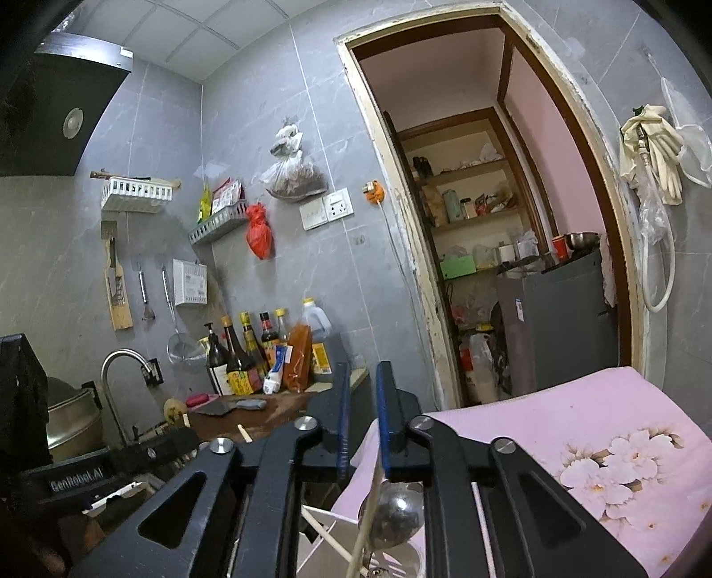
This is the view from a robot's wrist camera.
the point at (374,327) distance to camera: 0.803m
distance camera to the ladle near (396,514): 0.111m
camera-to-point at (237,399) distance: 0.700m
